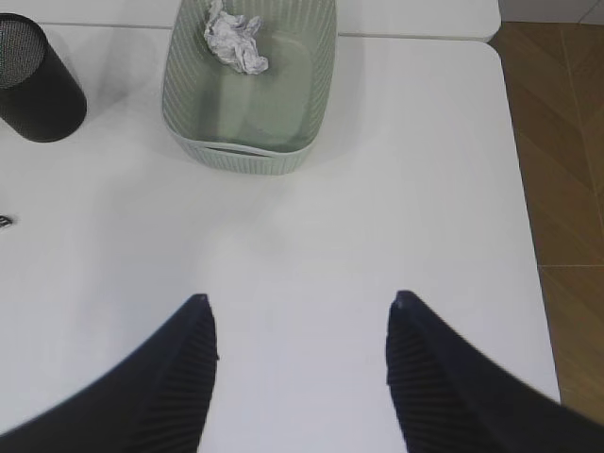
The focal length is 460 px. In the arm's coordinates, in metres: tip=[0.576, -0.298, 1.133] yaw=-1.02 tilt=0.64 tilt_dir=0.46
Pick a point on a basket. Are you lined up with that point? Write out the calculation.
Basket: pixel (242, 123)
Spot straight below the gripper: (269, 306)
Offset right in the image ≈ -0.031 m
Offset up in the image ≈ 0.201 m
Image right, in the arm's axes = (cos(yaw), sin(yaw)) = (cos(-1.02), sin(-1.02)) = (0.523, -0.852)
Image up, in the arm's axes = (-sin(yaw), cos(yaw)) = (0.852, 0.523)
Move = offset right × image right + offset up × image up = -0.031 × (0.523, -0.852) + 0.201 × (0.852, 0.523) = (0.155, 0.132) m
Target = tip + move = (0.576, -0.298) + (0.155, 0.132) = (0.731, -0.166) m
Distance to move = √(0.155² + 0.132²) = 0.204 m
Lined up (within 0.02 m)? 0.204 ≥ 0.02, so no
